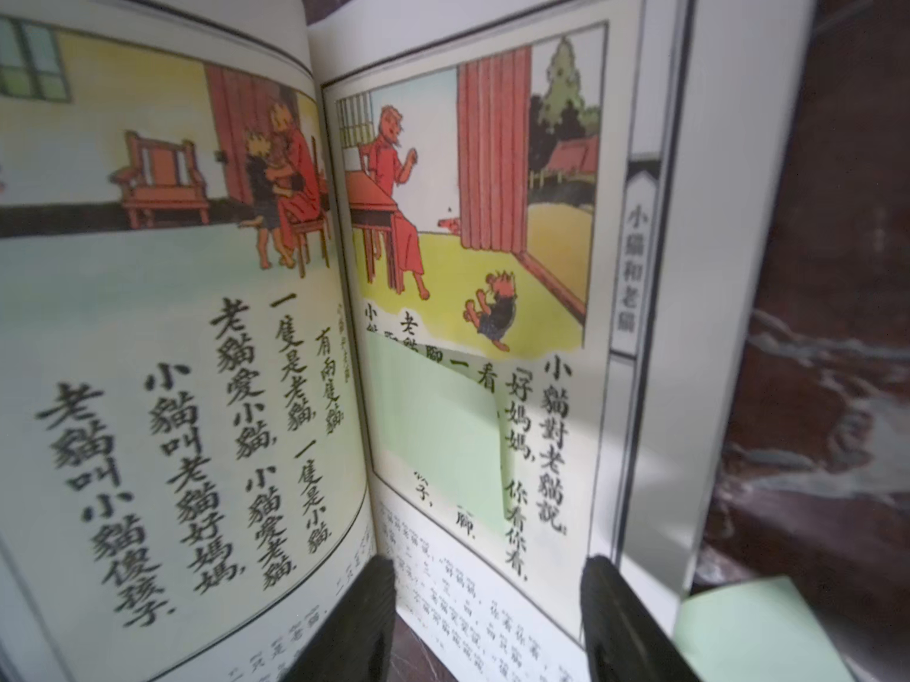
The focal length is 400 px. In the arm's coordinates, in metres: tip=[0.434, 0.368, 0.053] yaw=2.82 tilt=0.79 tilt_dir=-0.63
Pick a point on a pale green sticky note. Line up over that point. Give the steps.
Pale green sticky note: at (749, 636)
Spot straight below the gripper: (569, 505)
Error right in the image ≈ 0.048 m
Error up in the image ≈ -0.011 m
Image right, in the arm's axes = (cos(yaw), sin(yaw)) = (cos(2.82), sin(2.82)) = (-0.949, 0.316)
Image up, in the arm's axes = (-sin(yaw), cos(yaw)) = (-0.316, -0.949)
Move = error right × image right + error up × image up = 0.048 × (-0.949, 0.316) + (-0.011) × (-0.316, -0.949) = (-0.042, 0.026) m
Target = tip + move = (0.434, 0.368) + (-0.042, 0.026) = (0.392, 0.394) m
Distance to move = √((-0.042)² + 0.026²) = 0.049 m
Lined up to begin with (within 0.02 m)? 0.049 ≥ 0.02, so no
